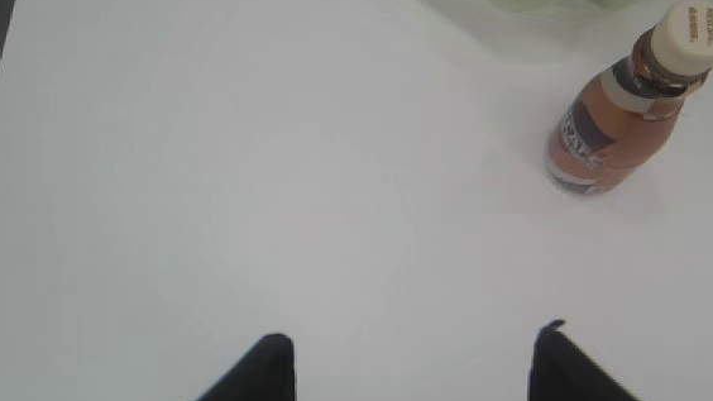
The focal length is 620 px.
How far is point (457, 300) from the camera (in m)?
0.413
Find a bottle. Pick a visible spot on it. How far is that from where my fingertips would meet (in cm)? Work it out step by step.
Where the fingertips would meet: pixel (413, 377), depth ≈ 12.0 cm
Bottle: pixel (621, 119), depth ≈ 33.8 cm
Forward = object depth - fingertip depth = 33.8 - 12.0 = 21.8 cm
Right of the fingertips ≈ 11.6 cm
Down from the fingertips ≈ -8.2 cm
Total distance = sqrt(forward^2 + right^2 + down^2) = sqrt(21.8^2 + 11.6^2 + (-8.2)^2) = 26.0 cm
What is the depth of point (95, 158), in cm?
43.1
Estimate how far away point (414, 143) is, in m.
0.440
